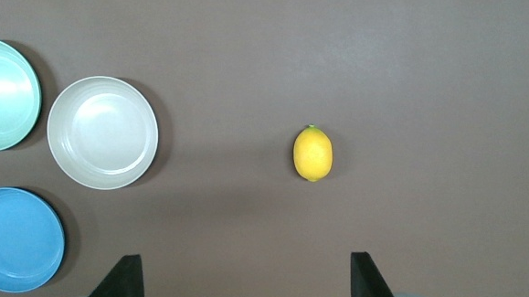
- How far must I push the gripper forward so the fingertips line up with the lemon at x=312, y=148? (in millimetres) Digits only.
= 392
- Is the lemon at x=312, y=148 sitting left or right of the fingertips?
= right
